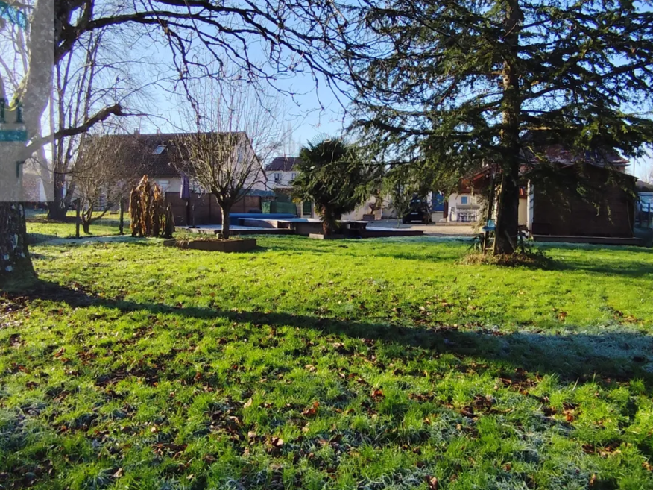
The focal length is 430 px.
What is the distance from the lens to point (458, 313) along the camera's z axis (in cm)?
577

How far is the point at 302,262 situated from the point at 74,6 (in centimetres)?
604

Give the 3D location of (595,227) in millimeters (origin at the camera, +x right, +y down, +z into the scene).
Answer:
(11625, -766, 17647)

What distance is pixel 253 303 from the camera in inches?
249

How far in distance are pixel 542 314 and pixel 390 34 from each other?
13.3 feet

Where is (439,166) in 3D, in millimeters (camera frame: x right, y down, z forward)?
(2276, -1567, 8452)

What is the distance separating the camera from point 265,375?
4.00m

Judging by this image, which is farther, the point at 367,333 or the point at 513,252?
the point at 513,252

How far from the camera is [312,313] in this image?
5825mm

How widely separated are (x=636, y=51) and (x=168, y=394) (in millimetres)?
9581

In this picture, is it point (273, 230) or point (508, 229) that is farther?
point (273, 230)

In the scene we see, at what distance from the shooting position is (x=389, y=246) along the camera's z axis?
13.7 m

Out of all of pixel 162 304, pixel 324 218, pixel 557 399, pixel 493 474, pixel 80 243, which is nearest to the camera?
pixel 493 474

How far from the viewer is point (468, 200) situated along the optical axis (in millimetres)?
35573

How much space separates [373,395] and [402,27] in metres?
3.92

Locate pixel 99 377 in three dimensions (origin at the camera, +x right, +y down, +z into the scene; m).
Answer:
(-1.96, 1.16, 4.00)

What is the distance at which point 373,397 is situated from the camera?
11.7ft

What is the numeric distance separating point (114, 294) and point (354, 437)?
522cm

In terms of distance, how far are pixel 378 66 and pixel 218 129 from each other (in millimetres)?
9253

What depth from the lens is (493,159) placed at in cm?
816

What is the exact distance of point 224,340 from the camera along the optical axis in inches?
192

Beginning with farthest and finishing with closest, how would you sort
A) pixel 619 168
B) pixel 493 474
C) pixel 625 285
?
1. pixel 619 168
2. pixel 625 285
3. pixel 493 474

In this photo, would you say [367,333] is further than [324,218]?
No
